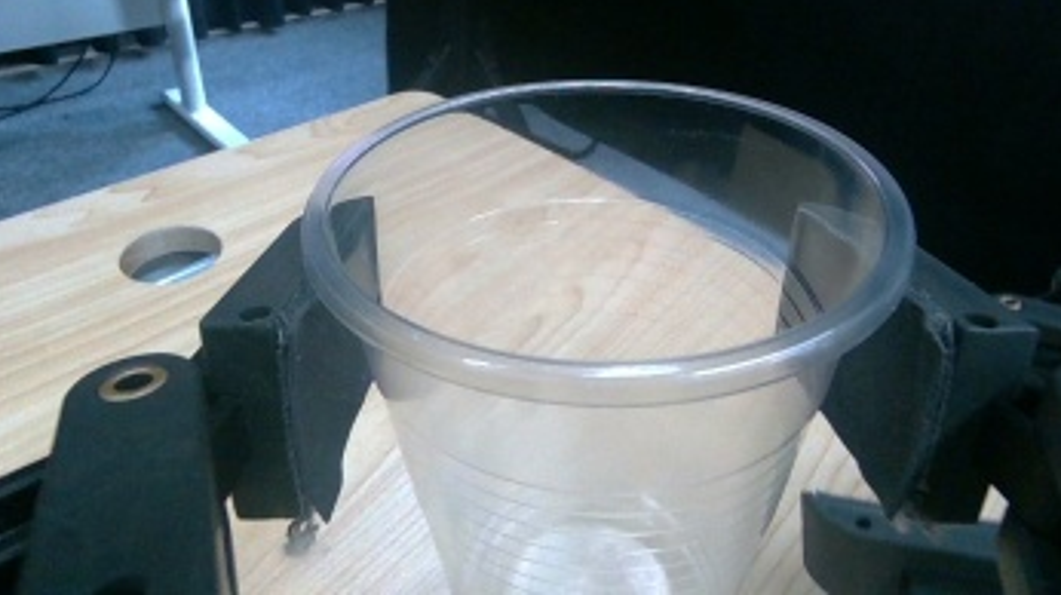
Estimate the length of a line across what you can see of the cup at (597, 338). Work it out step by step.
Physical span: about 5.0 cm
Edges: (363, 338), (863, 338)
Span in the image = 863 - 363 = 500 px
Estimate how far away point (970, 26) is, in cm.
89.6
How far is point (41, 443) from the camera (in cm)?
25.5
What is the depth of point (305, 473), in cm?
7.8
